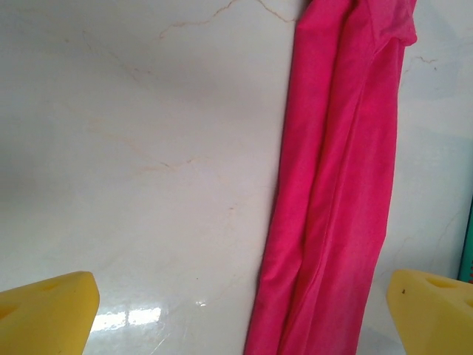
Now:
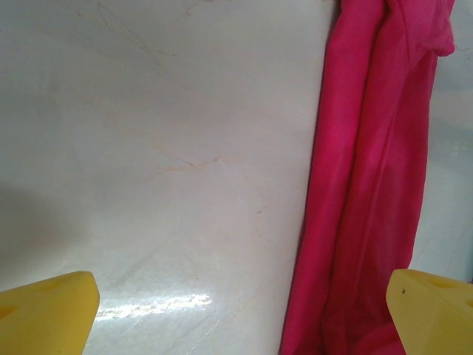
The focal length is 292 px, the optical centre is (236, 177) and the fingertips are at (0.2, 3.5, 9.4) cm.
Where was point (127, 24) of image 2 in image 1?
[107, 47]
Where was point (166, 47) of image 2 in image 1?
[142, 65]
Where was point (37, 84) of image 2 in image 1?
[30, 98]
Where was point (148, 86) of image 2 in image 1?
[127, 98]
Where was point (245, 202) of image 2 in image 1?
[218, 199]
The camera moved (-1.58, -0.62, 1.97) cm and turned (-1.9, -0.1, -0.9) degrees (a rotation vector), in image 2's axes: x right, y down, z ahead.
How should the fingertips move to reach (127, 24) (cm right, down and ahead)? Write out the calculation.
Same point in image 1: (107, 47)
Lens distortion: small
Without the rotation = (107, 47) rotated by (1.9, 0.1, 0.9) degrees = (108, 33)
Disparity in x = 108 - 127 = -19 px
Pixels from centre = 108 - 236 = -128 px
Depth = (focal length × move right - pixels from centre × move ahead) / disparity = (292 × (-1.58) - (-128) × 1.97) / (-19) = (-461.36 - (-252.16)) / (-19) = -209.2 / (-19) = 11.0 cm
Right of the camera = (x - centre x) × depth / focal length = (127 - 236) × 11.0 / 292 = -4.1 cm
Down from the camera = (y - centre y) × depth / focal length = (24 - 177) × 11.0 / 292 = -5.8 cm
Offset = (right, down, depth) - fingertips = (-4.1, -5.8, 11.0) - (0.2, 3.5, 9.4) = (-4.3, -9.3, 1.6) cm
Is that point where the fingertips would close? no
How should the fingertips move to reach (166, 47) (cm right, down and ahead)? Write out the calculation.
Same point in image 1: (142, 65)
Lens distortion: small
Without the rotation = (142, 65) rotated by (1.9, 0.1, 0.9) degrees = (143, 52)
Disparity in x = 143 - 166 = -23 px
Pixels from centre = 143 - 236 = -93 px
Depth = (focal length × move right - pixels from centre × move ahead) / disparity = (292 × (-1.58) - (-93) × 1.97) / (-23) = (-461.36 - (-183.21)) / (-23) = -278.15 / (-23) = 12.1 cm
Right of the camera = (x - centre x) × depth / focal length = (166 - 236) × 12.1 / 292 = -2.9 cm
Down from the camera = (y - centre y) × depth / focal length = (47 - 177) × 12.1 / 292 = -5.4 cm
Offset = (right, down, depth) - fingertips = (-2.9, -5.4, 12.1) - (0.2, 3.5, 9.4) = (-3.1, -8.9, 2.7) cm
Is that point where the fingertips would close? no
